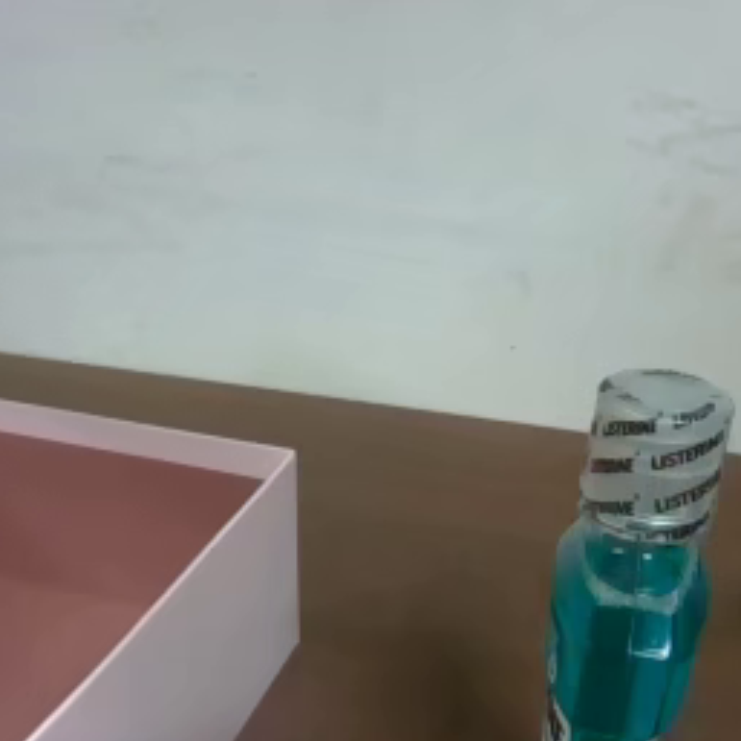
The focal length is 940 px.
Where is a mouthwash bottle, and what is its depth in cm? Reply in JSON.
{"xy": [629, 604], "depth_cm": 21.2}
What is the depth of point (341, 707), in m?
0.376
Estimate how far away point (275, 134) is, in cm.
58.0
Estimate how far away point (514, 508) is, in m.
0.533
